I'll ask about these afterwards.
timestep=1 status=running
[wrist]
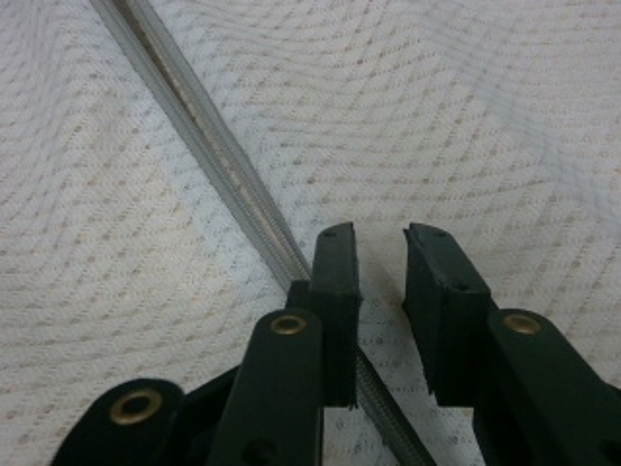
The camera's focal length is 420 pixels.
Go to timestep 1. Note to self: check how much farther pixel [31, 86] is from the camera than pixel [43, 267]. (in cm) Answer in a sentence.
The camera's distance to pixel [31, 86] is greater than its distance to pixel [43, 267] by 2.2 cm.
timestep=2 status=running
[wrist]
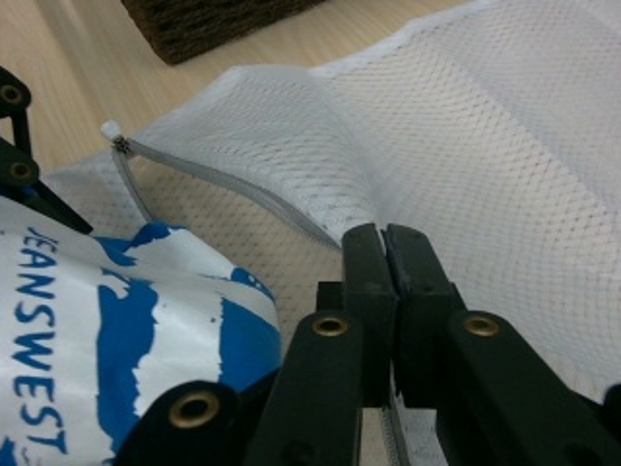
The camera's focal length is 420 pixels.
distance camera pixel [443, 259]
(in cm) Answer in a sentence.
The distance from the camera to pixel [443, 259] comes out to 22.5 cm.
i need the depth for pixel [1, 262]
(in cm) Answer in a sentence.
In camera coordinates, pixel [1, 262] has a depth of 10.5 cm.
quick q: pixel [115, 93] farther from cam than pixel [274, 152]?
Yes
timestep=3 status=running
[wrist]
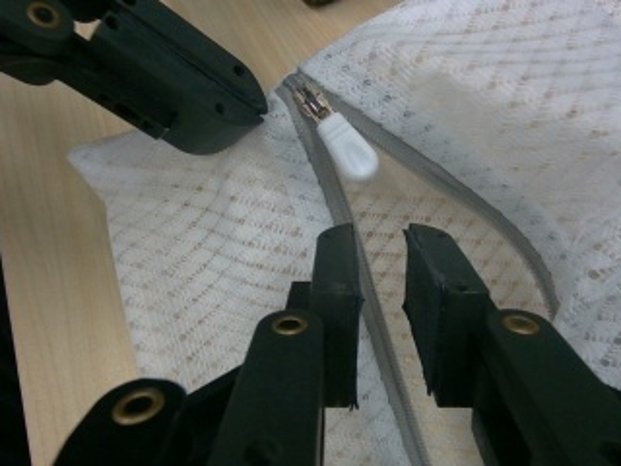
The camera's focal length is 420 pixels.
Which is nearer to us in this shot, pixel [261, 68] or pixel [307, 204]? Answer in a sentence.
Of the two, pixel [261, 68] and pixel [307, 204], the one nearest the camera is pixel [307, 204].
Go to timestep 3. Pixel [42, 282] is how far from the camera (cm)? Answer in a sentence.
Pixel [42, 282] sits 16.0 cm from the camera.
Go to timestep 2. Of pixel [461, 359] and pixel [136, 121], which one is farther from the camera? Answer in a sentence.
When pixel [136, 121] and pixel [461, 359] are compared by camera distance, the farther is pixel [136, 121].
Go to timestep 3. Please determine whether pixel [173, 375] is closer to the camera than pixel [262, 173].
Yes
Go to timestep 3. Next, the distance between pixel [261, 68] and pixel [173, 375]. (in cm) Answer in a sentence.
In the real scene, pixel [261, 68] and pixel [173, 375] are separated by 13.0 cm, point to point.
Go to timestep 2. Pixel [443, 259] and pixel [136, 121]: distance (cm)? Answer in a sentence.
Going straight from pixel [443, 259] to pixel [136, 121] covers 21.7 cm.
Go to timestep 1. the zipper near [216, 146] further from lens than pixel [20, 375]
Yes
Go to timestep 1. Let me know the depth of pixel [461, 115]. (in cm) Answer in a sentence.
Judging by eye, pixel [461, 115] is 13.4 cm from the camera.
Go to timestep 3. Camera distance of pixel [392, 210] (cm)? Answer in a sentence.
Relative to the camera, pixel [392, 210] sits at a depth of 14.7 cm.
